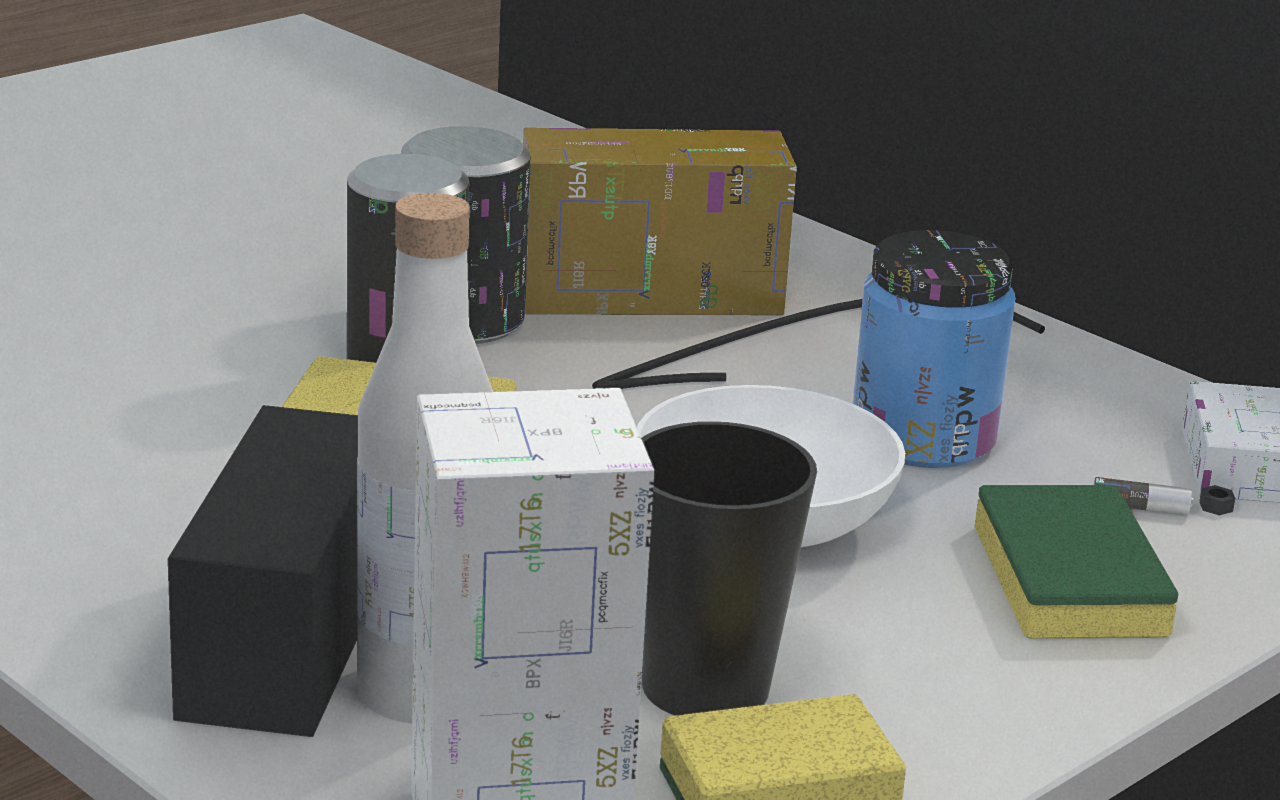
Question: What's the depth of the sponge @ (1074, 562) in this frame in metres?
Answer: 1.21

Question: What's the depth of the jar @ (936, 343) in this frame in metres?
Answer: 1.31

Question: What's the depth of the box @ (269, 578) in this frame in metres?
Answer: 1.05

Question: What's the depth of the point at (435, 72) in this frame in metres?
Answer: 1.90

Question: What's the depth of the point at (515, 384) in this frame in metres?
Answer: 1.35

Question: What's the depth of the point at (283, 694) in this frame in metres?
Answer: 1.08

Question: how far between the point at (584, 585) and the point at (814, 454)
(in metres)
Answer: 0.40

Question: Along the viewing direction, how far away is the point at (584, 585) in metres?
Answer: 0.94

